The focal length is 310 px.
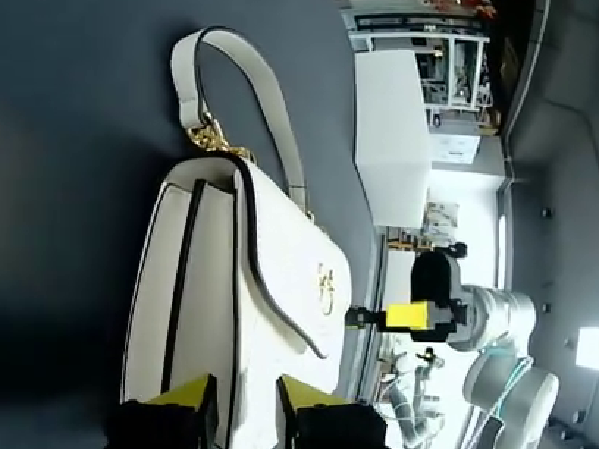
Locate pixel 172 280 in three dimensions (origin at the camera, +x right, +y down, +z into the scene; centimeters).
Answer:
(-5.4, 2.4, 12.4)

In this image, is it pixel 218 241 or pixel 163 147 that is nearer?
pixel 218 241

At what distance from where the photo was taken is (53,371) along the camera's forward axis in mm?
80

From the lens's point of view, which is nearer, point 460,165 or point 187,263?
point 187,263

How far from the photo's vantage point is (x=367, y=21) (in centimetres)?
273.3

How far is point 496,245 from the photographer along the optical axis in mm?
5130

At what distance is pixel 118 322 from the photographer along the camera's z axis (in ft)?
0.37

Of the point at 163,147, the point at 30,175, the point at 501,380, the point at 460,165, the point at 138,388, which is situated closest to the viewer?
the point at 30,175

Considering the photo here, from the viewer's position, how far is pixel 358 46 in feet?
9.53

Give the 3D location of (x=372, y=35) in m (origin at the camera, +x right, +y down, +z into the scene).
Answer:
(0.803, -1.903, 2.664)

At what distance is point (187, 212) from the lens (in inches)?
5.22

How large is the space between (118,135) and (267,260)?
3.31 inches

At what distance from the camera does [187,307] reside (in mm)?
111

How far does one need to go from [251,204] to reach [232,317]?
0.04 m

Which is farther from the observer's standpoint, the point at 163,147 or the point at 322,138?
the point at 322,138

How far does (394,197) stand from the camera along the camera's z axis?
0.69 meters

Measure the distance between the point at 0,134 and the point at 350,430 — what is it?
0.14m

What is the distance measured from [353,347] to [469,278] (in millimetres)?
5428

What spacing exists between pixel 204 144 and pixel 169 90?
0.04 m

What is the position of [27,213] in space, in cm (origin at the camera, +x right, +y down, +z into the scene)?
(-9.1, -0.8, 7.6)

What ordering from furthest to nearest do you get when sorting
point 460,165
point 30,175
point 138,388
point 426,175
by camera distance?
1. point 460,165
2. point 426,175
3. point 138,388
4. point 30,175

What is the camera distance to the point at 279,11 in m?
0.27

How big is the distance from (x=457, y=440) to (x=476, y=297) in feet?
17.21
